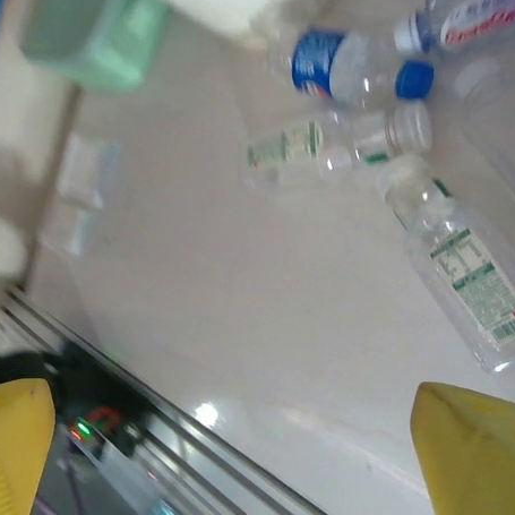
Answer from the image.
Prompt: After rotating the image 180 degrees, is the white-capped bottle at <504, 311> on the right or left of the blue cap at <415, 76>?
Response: left

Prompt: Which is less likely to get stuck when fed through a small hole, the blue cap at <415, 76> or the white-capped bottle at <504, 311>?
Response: the blue cap

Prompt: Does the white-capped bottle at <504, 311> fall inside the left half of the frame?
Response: no

